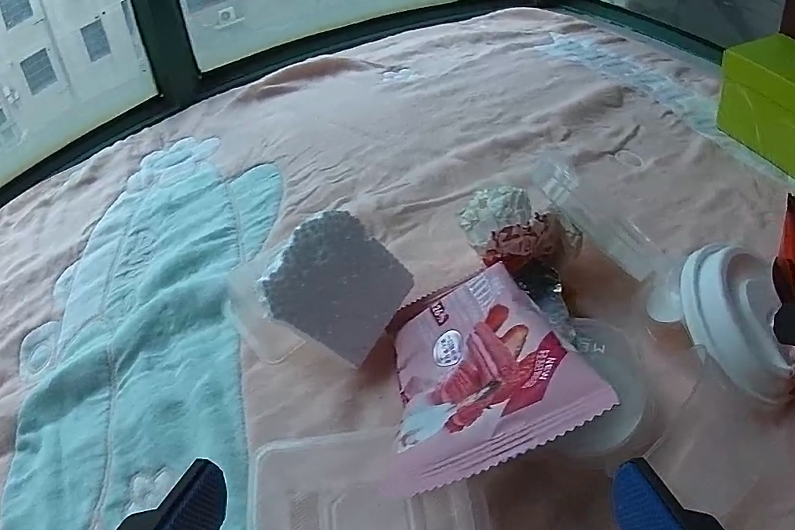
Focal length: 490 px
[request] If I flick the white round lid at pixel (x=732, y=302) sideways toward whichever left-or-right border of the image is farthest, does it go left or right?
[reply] left
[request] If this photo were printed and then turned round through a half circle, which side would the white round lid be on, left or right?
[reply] left
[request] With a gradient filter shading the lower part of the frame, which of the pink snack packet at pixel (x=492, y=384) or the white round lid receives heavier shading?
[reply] the pink snack packet
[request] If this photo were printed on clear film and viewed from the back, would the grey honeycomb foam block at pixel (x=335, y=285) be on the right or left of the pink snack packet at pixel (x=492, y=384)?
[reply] right
